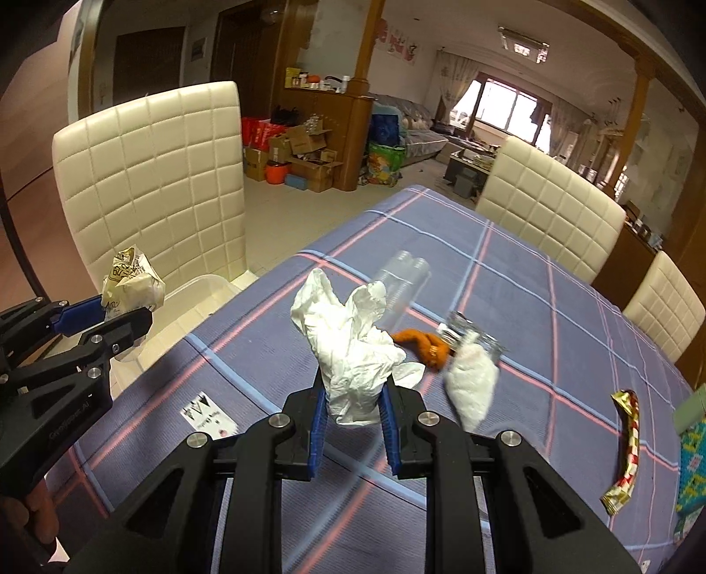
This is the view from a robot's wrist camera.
At what distance from the camera does point (x=289, y=231) appear? Give it in mm.
1690 millimeters
Find the distance between point (x=233, y=162) and the camera. Give it in mm.
474 millimeters
Pick the farther one: point (x=268, y=178) or point (x=227, y=266).
point (x=268, y=178)
What's the distance from my viewpoint to point (x=400, y=428)? Give it in mm.
74 millimeters
What distance separates point (x=523, y=167) from the camera? Give it in mm.
503 millimeters
What's the camera's distance to point (x=460, y=361)? Give it in mm.
210 millimeters
Point (x=460, y=361) is how far from point (x=523, y=167)? Give it in mm.
575 millimeters
